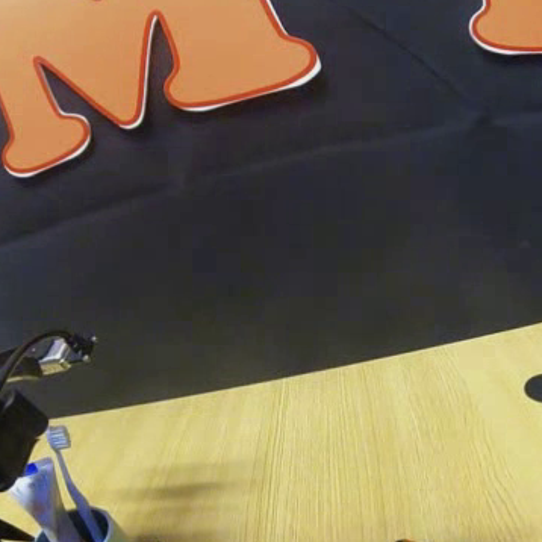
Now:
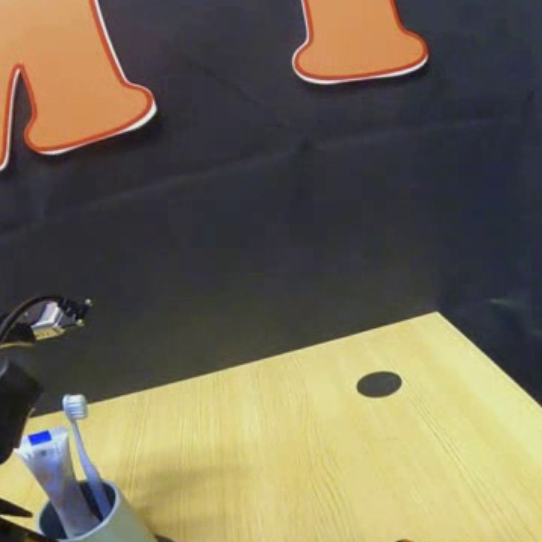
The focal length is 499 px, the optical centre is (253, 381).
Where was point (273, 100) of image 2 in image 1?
[448, 67]
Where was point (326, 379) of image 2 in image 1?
[489, 379]
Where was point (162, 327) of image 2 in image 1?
[313, 312]
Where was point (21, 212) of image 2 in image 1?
[158, 176]
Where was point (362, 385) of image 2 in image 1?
[530, 388]
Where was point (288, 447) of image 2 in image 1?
[456, 453]
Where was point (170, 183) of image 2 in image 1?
[334, 150]
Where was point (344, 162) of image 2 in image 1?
[521, 140]
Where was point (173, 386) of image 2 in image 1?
[316, 378]
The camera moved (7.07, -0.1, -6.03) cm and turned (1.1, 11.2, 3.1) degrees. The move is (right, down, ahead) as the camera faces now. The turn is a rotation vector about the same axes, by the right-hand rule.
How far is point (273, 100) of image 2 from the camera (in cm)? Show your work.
Same point in image 1: (448, 67)
Lens distortion: too large to triangulate
Depth by eye ≈ 45.3 cm
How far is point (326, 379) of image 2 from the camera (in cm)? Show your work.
Same point in image 1: (489, 379)
Lens distortion: too large to triangulate
Depth by eye ≈ 62.8 cm
